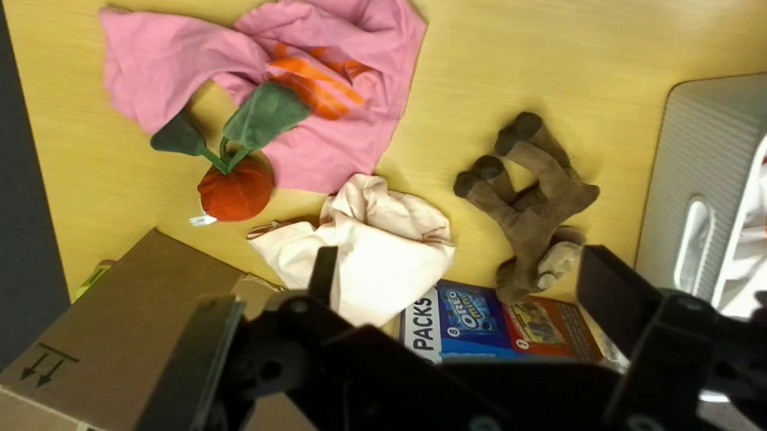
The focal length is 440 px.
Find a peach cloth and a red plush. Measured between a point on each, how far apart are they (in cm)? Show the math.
Peach cloth: pixel (384, 258), depth ≈ 50.8 cm
Red plush: pixel (237, 189), depth ≈ 48.1 cm
Offset in the image plane ≈ 17.9 cm
Depth offset = 50.8 - 48.1 = 2.7 cm
Distance = √(offset in the image plane² + depth offset²) = √(17.9² + 2.7²) = 18.1 cm
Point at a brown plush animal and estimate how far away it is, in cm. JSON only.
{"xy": [538, 203], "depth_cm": 47.7}
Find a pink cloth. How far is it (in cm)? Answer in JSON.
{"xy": [336, 84], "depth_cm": 45.9}
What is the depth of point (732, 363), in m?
0.10
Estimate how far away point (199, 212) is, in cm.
57.5
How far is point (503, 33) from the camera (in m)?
0.44
